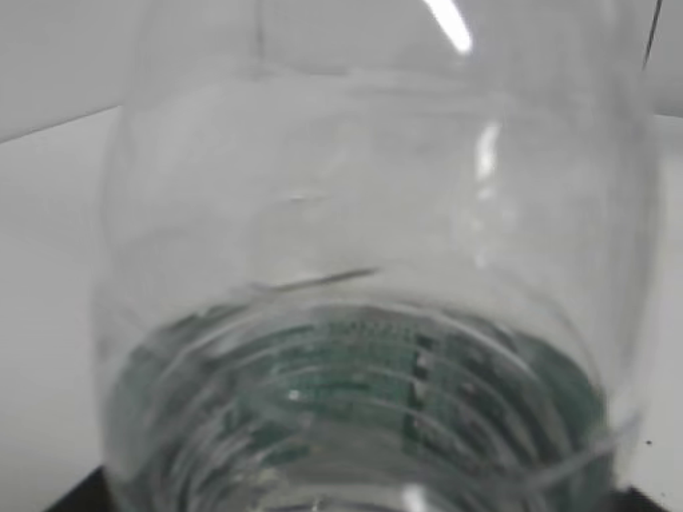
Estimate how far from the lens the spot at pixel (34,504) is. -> 18.0 cm
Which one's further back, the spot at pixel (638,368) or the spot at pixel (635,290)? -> the spot at pixel (635,290)
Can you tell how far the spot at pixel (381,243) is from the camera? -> 34.5 cm
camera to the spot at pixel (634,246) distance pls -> 35.8 cm
